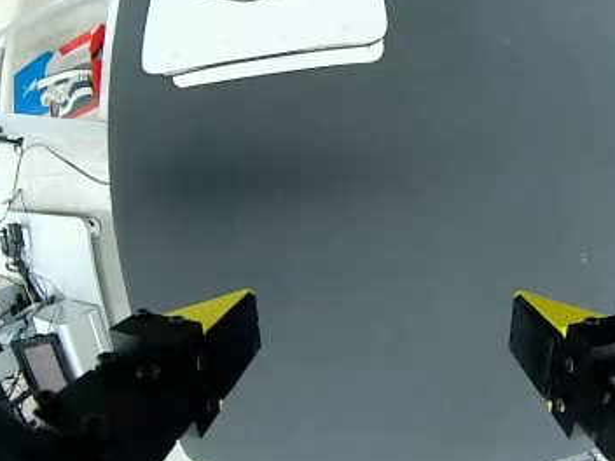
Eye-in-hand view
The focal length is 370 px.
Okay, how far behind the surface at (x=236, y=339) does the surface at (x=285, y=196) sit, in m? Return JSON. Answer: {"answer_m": 0.222}
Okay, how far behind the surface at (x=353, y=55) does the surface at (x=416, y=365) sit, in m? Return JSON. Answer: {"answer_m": 0.048}
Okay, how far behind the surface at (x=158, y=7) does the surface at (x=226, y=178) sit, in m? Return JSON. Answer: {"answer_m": 0.085}
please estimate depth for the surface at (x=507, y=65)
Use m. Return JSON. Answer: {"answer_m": 0.266}
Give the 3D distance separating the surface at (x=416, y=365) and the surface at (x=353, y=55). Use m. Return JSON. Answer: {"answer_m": 0.298}
